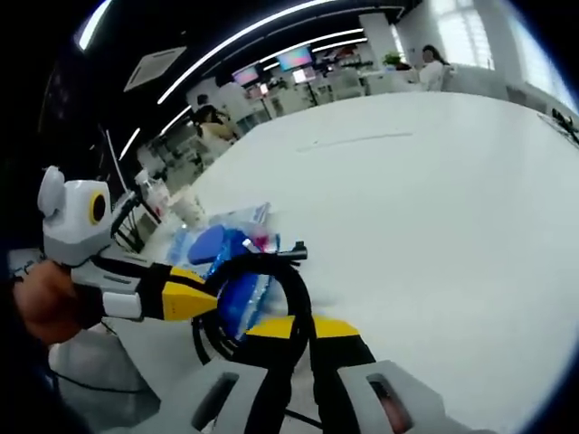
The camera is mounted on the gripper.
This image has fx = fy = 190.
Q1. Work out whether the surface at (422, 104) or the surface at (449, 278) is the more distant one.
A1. surface at (422, 104)

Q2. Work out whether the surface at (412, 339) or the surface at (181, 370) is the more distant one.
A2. surface at (181, 370)

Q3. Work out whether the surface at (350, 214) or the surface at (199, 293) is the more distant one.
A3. surface at (350, 214)

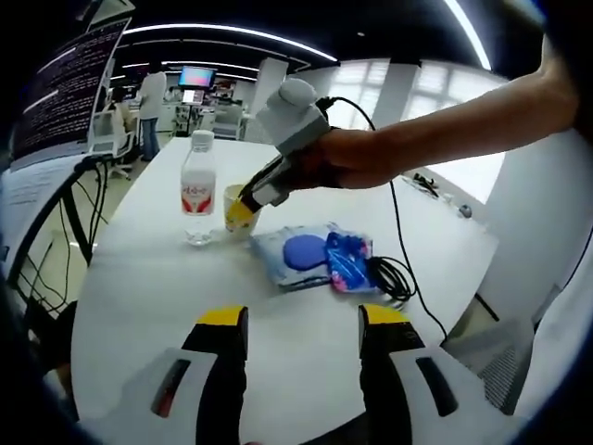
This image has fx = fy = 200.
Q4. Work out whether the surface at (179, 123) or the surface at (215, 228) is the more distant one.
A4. surface at (179, 123)

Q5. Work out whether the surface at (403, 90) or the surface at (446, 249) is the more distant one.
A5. surface at (403, 90)

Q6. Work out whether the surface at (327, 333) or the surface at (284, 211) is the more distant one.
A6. surface at (284, 211)

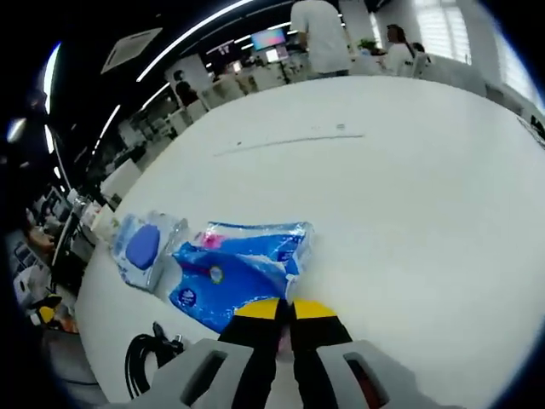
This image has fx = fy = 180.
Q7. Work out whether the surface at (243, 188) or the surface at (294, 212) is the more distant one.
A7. surface at (243, 188)

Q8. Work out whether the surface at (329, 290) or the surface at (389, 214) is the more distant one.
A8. surface at (389, 214)

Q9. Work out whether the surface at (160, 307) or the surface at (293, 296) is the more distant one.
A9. surface at (160, 307)

